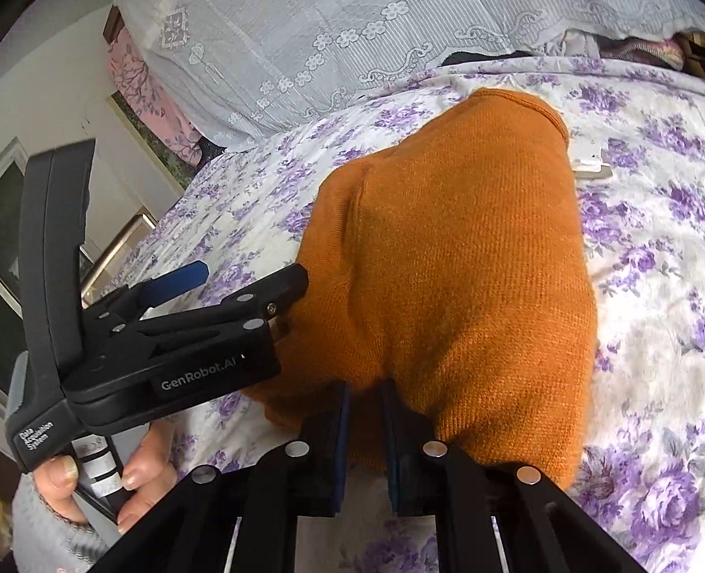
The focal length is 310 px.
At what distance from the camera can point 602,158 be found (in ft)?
0.518

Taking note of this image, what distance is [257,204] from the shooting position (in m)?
0.377

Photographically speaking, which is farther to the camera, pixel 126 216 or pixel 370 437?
pixel 126 216

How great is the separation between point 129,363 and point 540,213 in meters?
0.151

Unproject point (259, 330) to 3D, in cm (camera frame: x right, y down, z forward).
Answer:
(-2.9, 1.3, 9.2)

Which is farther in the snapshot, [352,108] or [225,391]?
[352,108]

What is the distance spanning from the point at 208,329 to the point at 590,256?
0.173 meters

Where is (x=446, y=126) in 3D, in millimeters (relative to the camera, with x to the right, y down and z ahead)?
(49, -87, 143)

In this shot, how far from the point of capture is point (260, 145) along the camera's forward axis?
2.402ft

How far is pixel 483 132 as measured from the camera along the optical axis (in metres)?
0.124

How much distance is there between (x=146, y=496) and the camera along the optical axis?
104mm

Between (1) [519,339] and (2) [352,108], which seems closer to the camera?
(1) [519,339]

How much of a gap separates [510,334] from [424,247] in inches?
1.92

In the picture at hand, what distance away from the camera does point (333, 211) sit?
0.185m

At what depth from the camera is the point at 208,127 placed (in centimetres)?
88.7

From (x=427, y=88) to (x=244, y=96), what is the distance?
0.577 meters

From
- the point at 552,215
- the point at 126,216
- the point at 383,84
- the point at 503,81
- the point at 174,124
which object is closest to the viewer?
the point at 552,215

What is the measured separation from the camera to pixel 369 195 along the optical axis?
0.158 m

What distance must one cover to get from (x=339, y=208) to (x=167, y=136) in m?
1.533

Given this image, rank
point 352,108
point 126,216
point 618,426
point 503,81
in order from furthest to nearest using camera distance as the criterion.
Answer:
point 126,216, point 352,108, point 503,81, point 618,426

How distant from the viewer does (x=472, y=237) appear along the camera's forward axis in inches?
3.96

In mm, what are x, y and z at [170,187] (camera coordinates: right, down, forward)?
(-1009, -571, 1423)

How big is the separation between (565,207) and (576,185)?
0.095 metres
